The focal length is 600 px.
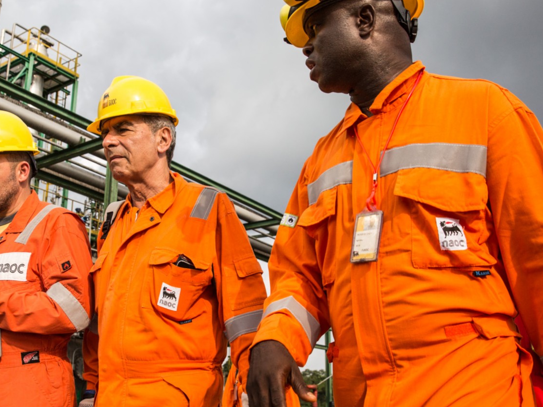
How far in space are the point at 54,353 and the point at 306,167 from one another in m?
1.44

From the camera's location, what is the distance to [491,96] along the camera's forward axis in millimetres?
1612

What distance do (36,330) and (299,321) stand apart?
1.33 meters

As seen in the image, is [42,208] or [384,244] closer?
[384,244]

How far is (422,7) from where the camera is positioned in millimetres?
1979

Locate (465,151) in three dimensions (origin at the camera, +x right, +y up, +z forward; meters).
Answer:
(0.47, 0.13, 1.55)

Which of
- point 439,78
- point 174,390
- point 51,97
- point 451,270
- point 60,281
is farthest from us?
point 51,97

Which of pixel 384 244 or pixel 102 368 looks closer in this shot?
pixel 384 244

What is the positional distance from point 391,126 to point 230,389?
1.16 m

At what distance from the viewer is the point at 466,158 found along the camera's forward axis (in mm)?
1540

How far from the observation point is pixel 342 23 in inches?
70.7

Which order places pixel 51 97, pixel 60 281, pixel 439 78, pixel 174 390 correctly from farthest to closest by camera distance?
pixel 51 97 > pixel 60 281 > pixel 174 390 > pixel 439 78

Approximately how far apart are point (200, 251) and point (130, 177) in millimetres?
540

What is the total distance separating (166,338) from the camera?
2240 millimetres

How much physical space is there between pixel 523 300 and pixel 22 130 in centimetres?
271

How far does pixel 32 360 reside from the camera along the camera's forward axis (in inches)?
99.1

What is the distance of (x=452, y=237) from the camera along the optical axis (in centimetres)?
147

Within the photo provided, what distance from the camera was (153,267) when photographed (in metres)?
2.35

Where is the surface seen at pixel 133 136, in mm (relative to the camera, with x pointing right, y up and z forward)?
(-652, 317, 2803)

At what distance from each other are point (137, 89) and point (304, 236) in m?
1.47

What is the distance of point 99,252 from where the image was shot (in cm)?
270

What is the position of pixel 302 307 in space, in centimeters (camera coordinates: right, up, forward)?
(8, -29, 172)
